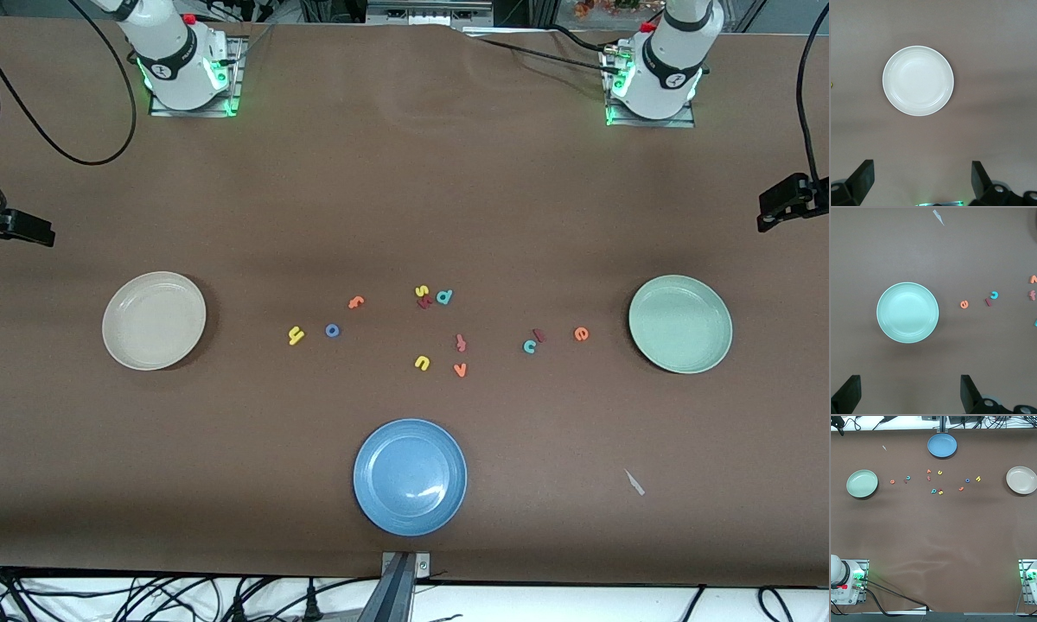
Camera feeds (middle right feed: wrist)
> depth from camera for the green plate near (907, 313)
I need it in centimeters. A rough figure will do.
56 cm
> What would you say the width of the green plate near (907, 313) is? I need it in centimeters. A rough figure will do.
20 cm
